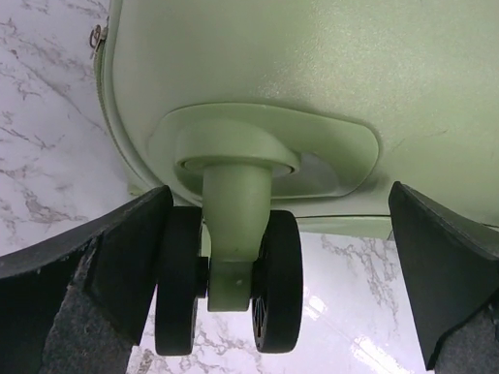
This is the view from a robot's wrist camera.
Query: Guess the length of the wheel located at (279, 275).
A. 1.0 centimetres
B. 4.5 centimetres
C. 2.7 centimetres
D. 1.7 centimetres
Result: B.
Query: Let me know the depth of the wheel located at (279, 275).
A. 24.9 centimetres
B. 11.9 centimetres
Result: B.
